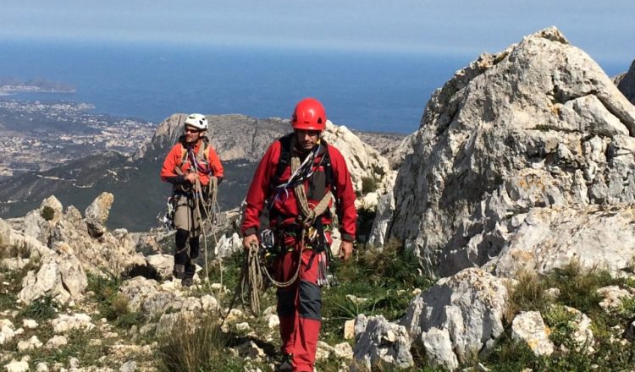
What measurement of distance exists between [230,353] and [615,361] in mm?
4211

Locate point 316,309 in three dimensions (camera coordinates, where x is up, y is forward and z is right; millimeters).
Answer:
(-1452, 6254, -15)

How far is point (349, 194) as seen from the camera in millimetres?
6516

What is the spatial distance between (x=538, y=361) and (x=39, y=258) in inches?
410

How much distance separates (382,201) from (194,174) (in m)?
4.49

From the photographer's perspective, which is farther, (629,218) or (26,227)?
(26,227)

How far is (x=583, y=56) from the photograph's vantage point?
999 cm

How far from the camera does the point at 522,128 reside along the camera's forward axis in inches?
378

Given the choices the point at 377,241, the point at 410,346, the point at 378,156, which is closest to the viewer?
the point at 410,346

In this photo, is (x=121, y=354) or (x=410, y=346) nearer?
(x=410, y=346)

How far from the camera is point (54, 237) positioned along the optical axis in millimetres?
14742

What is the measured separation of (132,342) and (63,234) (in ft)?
25.7

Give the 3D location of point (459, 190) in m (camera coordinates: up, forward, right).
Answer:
(-0.09, 10.19, 2.70)

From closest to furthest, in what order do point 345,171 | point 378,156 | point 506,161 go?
1. point 345,171
2. point 506,161
3. point 378,156

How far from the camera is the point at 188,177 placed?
10562 mm

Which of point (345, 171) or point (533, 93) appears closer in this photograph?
point (345, 171)

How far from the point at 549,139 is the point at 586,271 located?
3795 millimetres

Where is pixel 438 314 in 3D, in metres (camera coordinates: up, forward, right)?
(-1.35, 5.62, 1.28)

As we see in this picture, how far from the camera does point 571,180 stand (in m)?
8.91

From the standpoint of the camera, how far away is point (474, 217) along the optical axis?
9484 millimetres

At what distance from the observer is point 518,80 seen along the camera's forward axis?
1013cm

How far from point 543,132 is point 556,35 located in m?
2.53

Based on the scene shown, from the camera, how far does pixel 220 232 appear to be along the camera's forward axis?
41.5 meters
